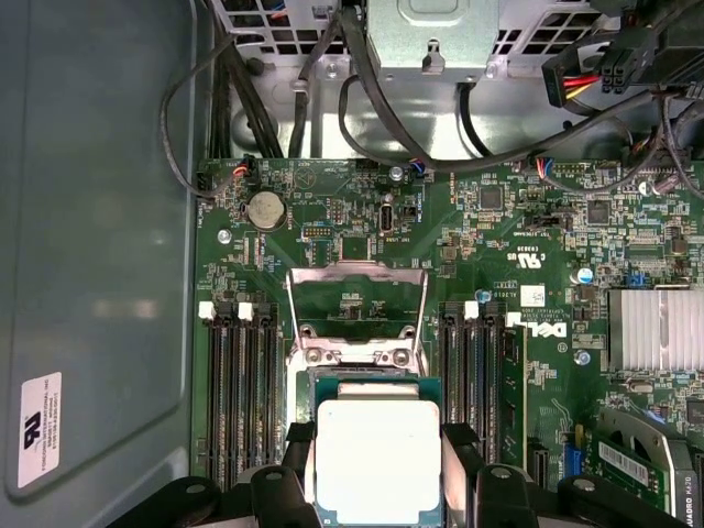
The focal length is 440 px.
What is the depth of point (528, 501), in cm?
9.3
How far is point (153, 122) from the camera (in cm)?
19.6
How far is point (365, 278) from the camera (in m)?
0.235
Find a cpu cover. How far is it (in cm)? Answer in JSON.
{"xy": [358, 270], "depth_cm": 23.6}
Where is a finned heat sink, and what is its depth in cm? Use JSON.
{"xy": [655, 331], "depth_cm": 22.0}
